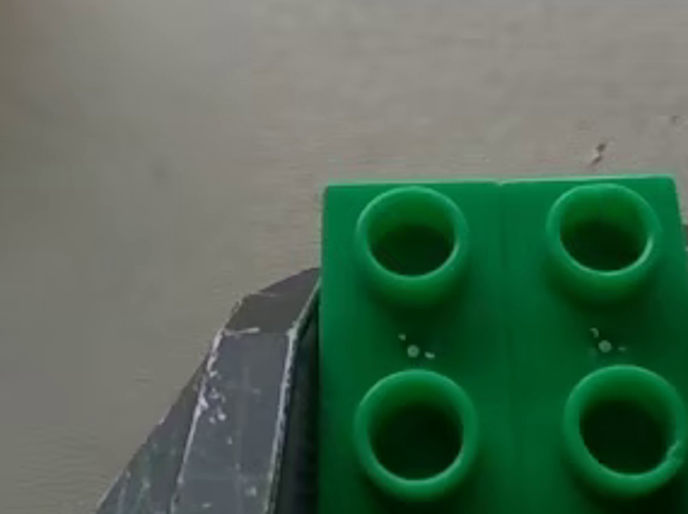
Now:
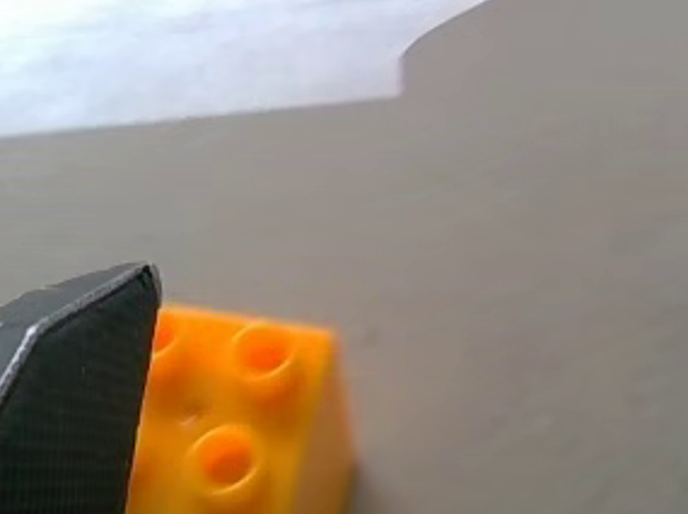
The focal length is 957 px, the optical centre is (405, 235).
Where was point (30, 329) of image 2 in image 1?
on the gripper
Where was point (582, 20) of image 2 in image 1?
out of view
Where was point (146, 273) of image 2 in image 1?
on the gripper
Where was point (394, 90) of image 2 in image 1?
out of view
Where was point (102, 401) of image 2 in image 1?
on the gripper
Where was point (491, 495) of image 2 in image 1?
out of view
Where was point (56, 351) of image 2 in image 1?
on the gripper
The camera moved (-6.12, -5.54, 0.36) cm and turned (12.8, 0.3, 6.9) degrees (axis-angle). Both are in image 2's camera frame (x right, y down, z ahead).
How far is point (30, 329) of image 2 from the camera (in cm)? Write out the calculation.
Same point in image 1: it moves with the camera, so can't triangulate
Estimated depth ≈ 7.3 cm
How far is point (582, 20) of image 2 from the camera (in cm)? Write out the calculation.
Same point in image 1: out of view, so can't triangulate
Estimated depth ≈ 23.3 cm
